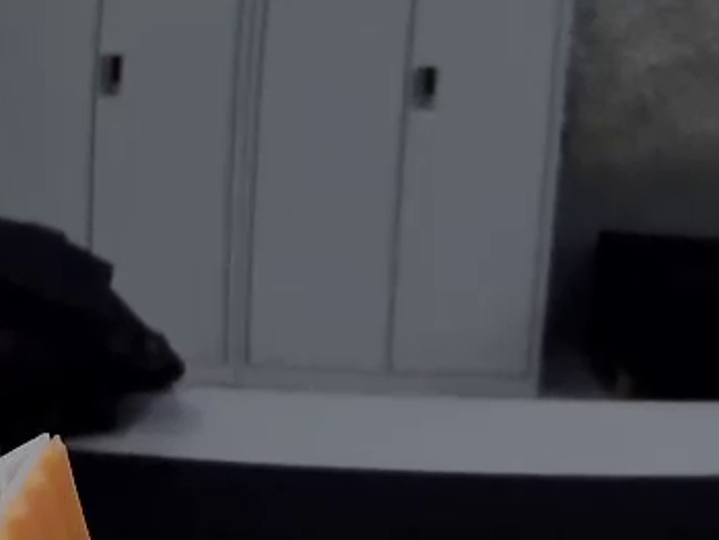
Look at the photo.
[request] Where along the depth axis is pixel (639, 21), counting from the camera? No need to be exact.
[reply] Close to 398 cm.
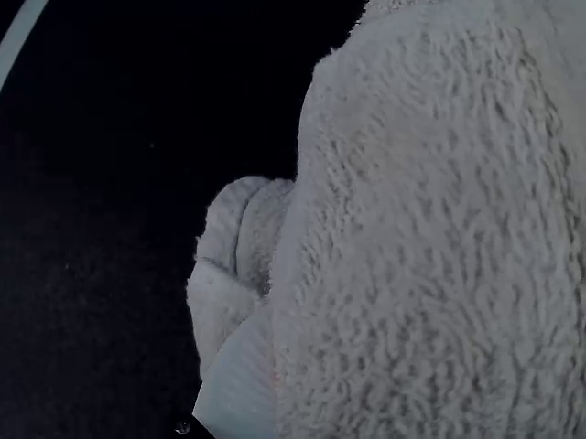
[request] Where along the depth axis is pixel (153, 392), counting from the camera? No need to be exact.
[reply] Close to 20 cm.
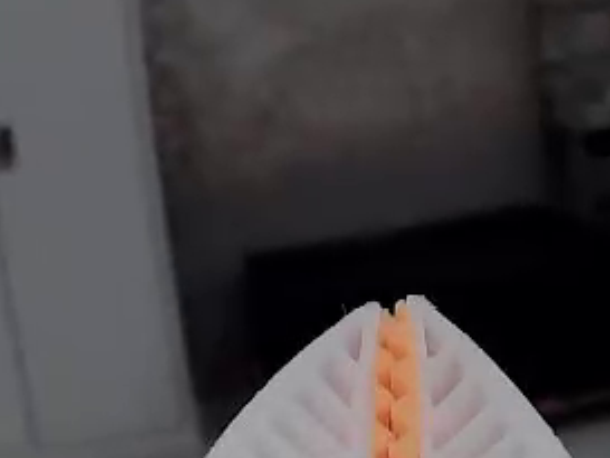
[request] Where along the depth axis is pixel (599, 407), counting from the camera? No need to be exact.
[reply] Close to 366 cm.
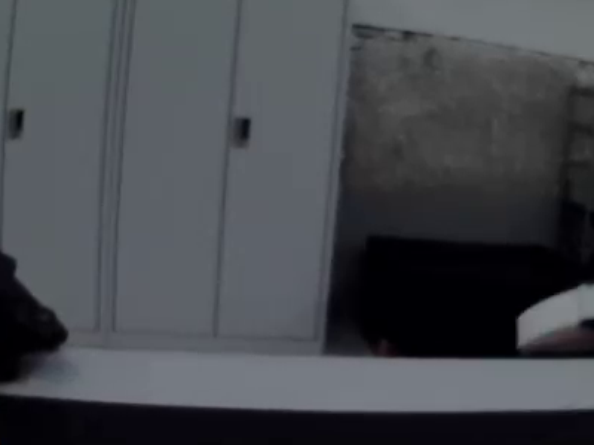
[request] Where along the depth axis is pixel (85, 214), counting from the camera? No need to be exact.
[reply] Close to 348 cm.
